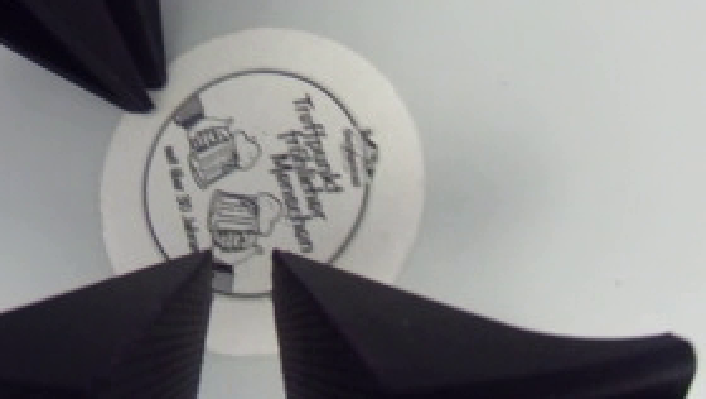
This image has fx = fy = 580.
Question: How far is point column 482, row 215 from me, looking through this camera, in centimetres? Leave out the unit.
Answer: 16.1

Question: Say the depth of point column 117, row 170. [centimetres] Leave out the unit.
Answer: 17.6

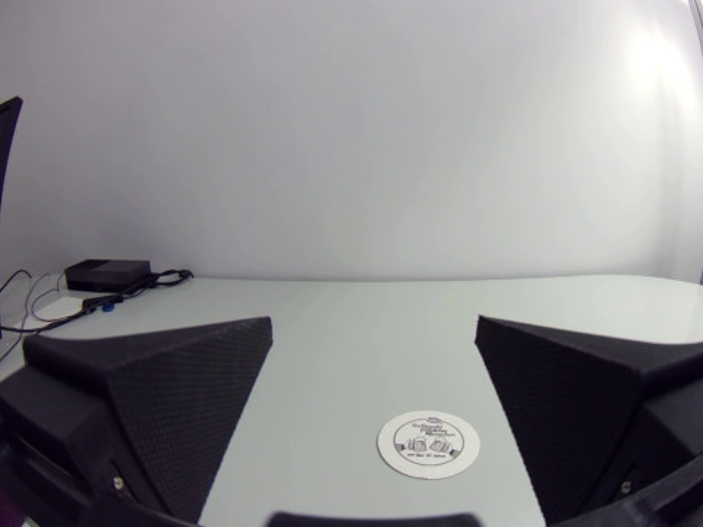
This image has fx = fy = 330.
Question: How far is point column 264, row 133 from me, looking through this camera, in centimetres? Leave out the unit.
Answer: 72.2

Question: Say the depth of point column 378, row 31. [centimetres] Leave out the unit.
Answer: 64.8

